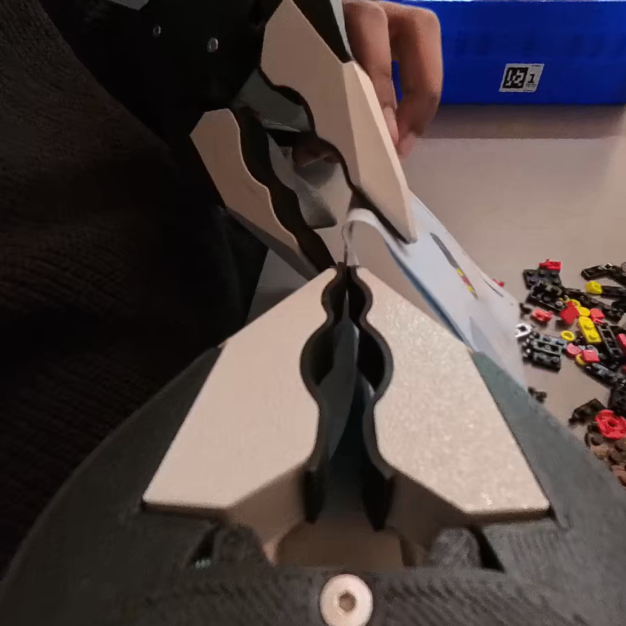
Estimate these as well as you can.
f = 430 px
distance from camera to the blue bin located at (x=557, y=44)? In cm, please.
About 41.3 cm.
I need to know which is nearer the camera, the booklet located at (x=440, y=276) or the point at (x=496, y=279).
The booklet located at (x=440, y=276).
Straight-line distance, the point at (x=299, y=279) to the booklet located at (x=440, y=276)? In cm, please.
About 16.9 cm.
Along the optical axis, what's the offset from the point at (x=277, y=115) to the point at (x=204, y=216)? In cm, please.
About 6.8 cm.
Depth ordering question: the point at (x=159, y=177) in front of the point at (x=104, y=347) relative to the camera?
No.
